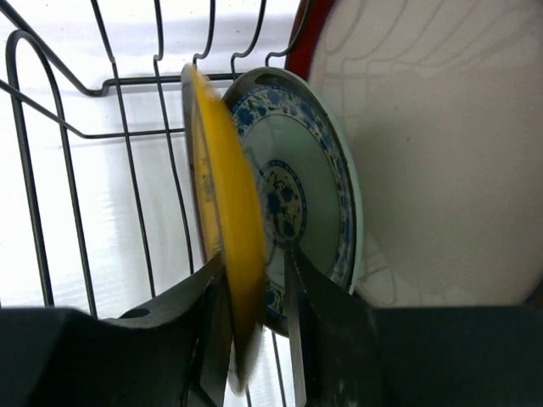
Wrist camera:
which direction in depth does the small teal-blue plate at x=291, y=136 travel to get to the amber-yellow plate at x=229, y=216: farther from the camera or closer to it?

closer

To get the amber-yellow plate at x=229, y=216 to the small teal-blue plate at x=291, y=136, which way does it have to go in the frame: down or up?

up

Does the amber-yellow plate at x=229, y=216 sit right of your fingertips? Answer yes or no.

no

